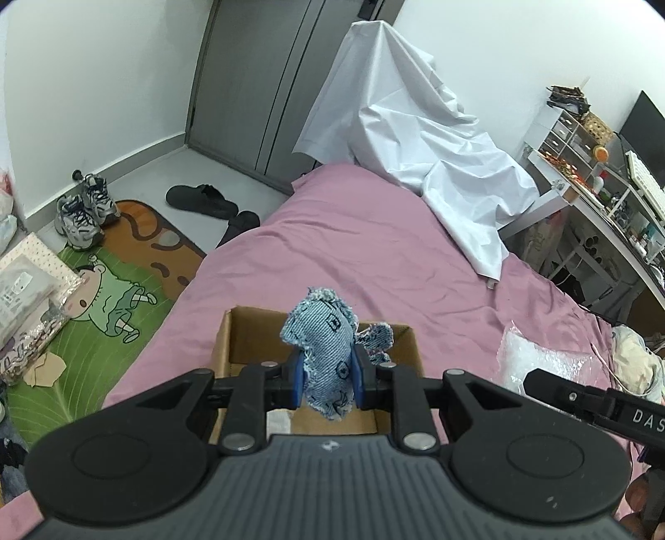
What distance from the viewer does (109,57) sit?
0.656 m

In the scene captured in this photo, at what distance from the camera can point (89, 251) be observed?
775mm

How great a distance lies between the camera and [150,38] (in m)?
0.758

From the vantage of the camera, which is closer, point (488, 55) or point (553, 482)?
point (553, 482)

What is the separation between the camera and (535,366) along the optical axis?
17.0 cm

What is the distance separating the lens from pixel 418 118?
0.737m

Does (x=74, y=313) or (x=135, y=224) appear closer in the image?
(x=74, y=313)

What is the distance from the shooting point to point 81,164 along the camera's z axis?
82.8 centimetres

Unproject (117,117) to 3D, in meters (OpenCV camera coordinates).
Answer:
(-0.822, -0.619, 0.874)

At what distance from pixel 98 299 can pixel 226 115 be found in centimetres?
98.1

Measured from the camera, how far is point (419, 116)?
74.5cm

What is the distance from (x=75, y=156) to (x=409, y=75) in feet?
3.749

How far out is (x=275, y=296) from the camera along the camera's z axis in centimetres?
35.1

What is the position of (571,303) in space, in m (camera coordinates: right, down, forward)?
(0.631, 0.071, 0.622)

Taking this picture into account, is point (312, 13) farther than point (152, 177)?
No

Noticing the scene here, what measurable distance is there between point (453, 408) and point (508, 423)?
0.072 feet

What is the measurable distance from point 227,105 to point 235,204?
51.3cm
